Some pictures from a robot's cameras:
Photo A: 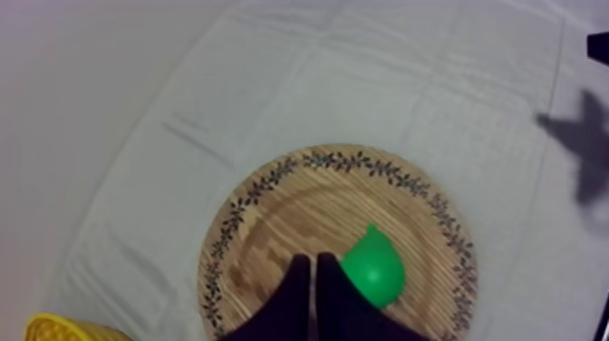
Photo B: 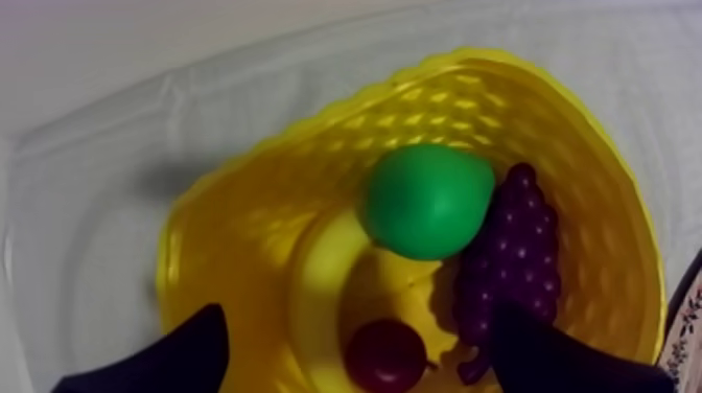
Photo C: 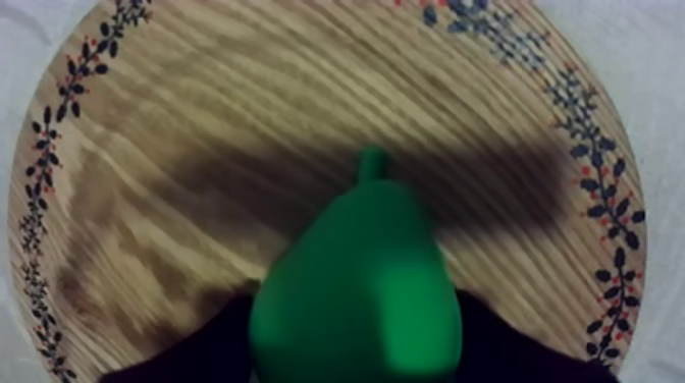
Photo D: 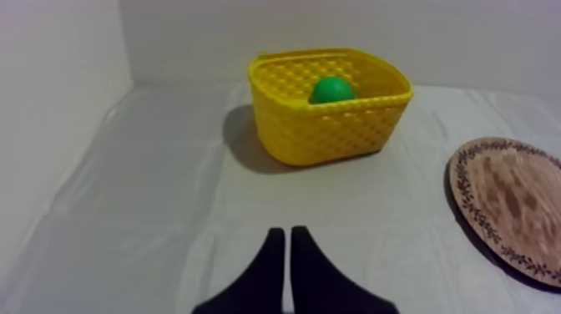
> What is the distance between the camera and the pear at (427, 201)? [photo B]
8.1 in.
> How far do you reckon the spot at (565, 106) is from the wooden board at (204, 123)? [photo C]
5.6 in.
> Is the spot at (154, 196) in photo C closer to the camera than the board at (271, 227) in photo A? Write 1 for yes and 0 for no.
1
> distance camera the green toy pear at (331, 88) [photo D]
19.6 in.
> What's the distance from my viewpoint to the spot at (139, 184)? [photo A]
18.9 in.
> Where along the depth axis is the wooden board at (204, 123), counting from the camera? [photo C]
5.9 in.
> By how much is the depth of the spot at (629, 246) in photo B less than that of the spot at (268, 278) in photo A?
8.8 in.
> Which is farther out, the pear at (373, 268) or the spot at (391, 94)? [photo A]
The spot at (391, 94).
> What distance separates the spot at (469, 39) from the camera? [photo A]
17.2 in.
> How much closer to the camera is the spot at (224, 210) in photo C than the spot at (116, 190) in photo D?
9.9 in.
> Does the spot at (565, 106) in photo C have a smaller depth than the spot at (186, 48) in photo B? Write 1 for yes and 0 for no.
1
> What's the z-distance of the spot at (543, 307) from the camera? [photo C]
5.6 in.
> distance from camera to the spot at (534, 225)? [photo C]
5.5 in.
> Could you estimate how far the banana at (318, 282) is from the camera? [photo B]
9.5 in.
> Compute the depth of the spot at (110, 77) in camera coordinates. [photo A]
17.3 in.
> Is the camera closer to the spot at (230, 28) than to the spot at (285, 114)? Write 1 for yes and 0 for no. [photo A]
0
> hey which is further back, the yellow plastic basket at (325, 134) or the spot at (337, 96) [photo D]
The spot at (337, 96).
